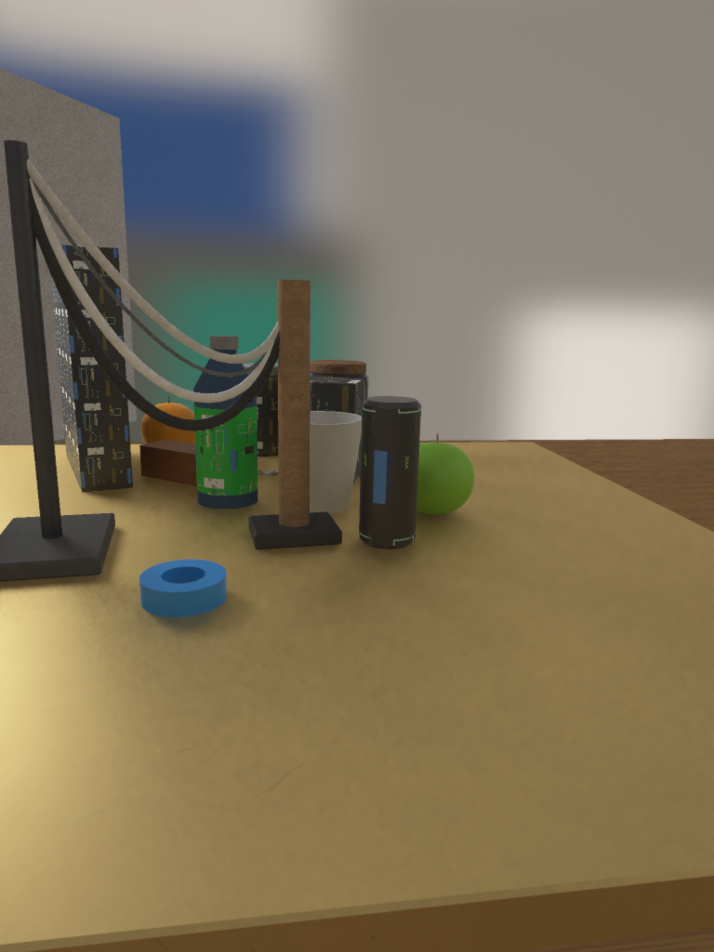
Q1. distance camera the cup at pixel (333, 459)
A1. 0.686 metres

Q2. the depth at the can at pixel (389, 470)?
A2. 0.587 metres

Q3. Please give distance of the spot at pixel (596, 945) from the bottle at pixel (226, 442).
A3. 1.088 metres

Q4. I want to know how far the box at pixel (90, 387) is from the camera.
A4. 0.744 metres

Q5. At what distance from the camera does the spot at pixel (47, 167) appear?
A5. 4.799 metres

